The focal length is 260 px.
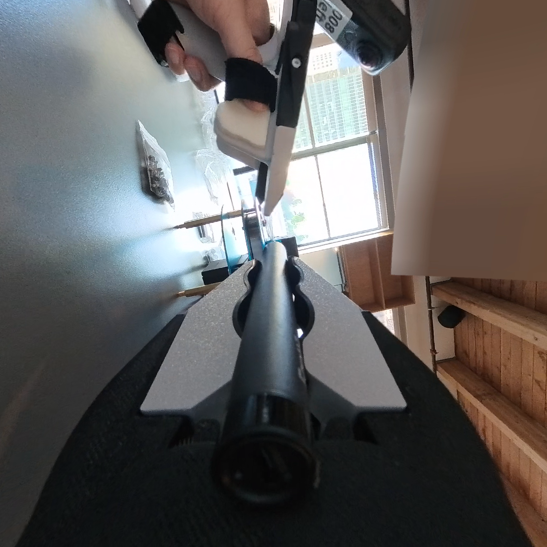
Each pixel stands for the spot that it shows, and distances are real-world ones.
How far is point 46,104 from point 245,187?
12.095 feet

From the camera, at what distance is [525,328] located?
2.143 metres

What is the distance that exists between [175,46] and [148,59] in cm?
10.0

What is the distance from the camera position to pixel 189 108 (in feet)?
1.283

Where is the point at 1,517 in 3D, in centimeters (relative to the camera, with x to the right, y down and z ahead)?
(-7.3, 6.6, 6.7)

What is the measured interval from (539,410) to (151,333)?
3860 millimetres

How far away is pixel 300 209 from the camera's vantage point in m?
3.665

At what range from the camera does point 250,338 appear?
0.224 ft

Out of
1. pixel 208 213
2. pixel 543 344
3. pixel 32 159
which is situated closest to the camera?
pixel 32 159

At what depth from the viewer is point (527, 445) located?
2.337 m

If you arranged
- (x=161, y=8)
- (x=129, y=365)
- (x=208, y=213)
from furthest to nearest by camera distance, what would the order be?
(x=208, y=213) → (x=161, y=8) → (x=129, y=365)

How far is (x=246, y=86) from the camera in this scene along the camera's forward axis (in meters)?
0.185

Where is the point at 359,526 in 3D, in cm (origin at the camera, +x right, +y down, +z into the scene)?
(1.4, 4.2, 4.0)

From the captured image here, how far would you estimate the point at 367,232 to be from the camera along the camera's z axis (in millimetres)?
3556

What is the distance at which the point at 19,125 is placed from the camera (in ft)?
0.339

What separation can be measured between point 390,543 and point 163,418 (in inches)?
2.00

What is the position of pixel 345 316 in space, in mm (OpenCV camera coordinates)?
(26, 16, 92)

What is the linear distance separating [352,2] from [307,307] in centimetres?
23.1

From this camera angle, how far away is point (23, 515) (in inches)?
2.82

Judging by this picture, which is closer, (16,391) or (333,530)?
(333,530)

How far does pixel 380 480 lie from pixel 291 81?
0.214 metres

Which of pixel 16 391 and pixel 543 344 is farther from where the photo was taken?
pixel 543 344

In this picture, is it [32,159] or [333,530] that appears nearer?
[333,530]
